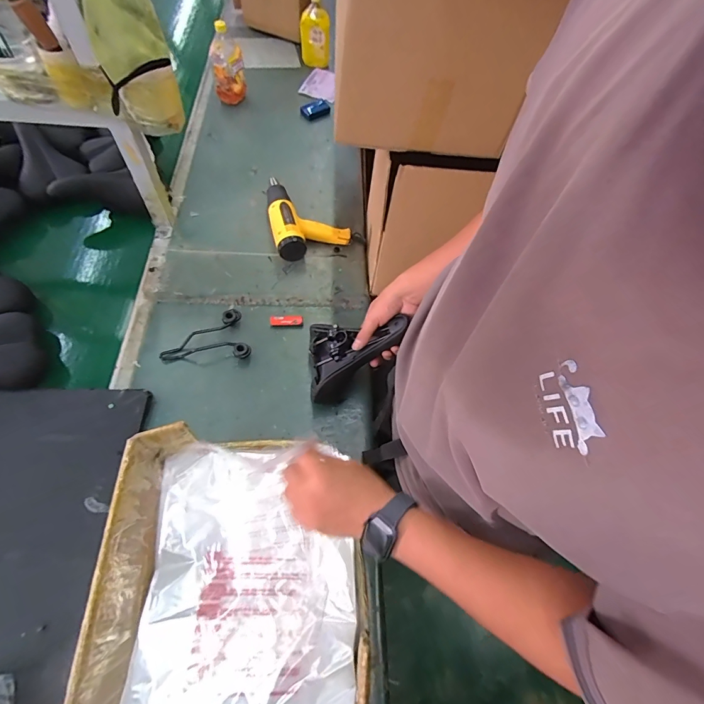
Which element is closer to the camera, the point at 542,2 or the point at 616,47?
the point at 616,47

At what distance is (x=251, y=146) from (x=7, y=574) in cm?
117.5

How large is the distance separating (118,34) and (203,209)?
43.0 centimetres

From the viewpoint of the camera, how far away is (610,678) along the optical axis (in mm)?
234

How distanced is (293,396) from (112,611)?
1.430ft

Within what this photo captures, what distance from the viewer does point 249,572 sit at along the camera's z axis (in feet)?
1.914

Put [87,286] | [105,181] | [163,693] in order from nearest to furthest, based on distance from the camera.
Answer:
[163,693] → [105,181] → [87,286]

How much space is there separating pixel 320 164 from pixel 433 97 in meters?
0.619

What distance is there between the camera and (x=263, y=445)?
0.665 metres

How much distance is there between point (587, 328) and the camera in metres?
0.198

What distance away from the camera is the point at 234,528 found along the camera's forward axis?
58.6 centimetres

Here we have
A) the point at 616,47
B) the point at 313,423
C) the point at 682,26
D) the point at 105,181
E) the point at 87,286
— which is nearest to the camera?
the point at 682,26

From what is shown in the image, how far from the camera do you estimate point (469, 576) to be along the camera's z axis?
369 millimetres

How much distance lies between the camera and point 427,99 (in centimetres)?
61.2

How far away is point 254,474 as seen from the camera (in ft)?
2.054

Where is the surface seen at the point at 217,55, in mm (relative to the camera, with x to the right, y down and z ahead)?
(-412, -912, 1165)

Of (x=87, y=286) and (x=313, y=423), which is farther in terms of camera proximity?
(x=87, y=286)

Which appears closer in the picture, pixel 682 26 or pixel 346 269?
pixel 682 26

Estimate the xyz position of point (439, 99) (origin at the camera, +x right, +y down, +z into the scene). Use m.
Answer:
(0.142, -0.410, 0.615)

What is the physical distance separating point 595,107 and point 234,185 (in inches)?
41.56

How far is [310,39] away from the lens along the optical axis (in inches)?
52.21

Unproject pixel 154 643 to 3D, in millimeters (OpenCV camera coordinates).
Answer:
(-271, 399, 520)

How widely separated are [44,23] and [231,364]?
646 mm
